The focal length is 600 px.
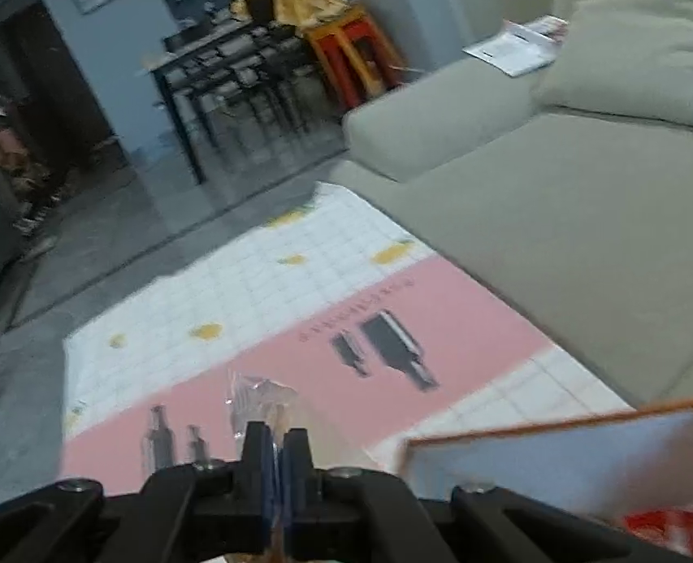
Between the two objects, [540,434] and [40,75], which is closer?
[540,434]

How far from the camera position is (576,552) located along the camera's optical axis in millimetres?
71

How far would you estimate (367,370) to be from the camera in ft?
2.244

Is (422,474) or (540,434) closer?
(540,434)

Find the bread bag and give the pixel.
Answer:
(261, 398)

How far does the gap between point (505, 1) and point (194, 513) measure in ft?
9.596

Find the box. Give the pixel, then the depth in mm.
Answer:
[573,463], 378 mm

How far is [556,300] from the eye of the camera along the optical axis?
2.160 ft

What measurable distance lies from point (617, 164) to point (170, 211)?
2.717 meters

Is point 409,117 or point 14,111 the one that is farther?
point 14,111

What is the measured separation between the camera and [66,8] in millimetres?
4262

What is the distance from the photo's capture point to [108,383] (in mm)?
886

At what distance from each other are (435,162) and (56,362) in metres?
1.610

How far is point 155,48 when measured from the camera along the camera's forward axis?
14.794 ft

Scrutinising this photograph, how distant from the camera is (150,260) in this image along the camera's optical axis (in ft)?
8.571

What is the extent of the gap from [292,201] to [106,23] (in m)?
3.085

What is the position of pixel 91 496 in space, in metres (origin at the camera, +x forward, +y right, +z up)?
(0.079, -0.037, -0.032)

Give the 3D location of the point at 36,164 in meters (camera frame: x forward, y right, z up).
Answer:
(4.765, -2.690, 1.051)

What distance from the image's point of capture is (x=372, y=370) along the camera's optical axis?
2.233 ft

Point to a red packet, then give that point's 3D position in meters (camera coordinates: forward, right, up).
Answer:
[667,528], at (0.353, 0.226, -0.166)
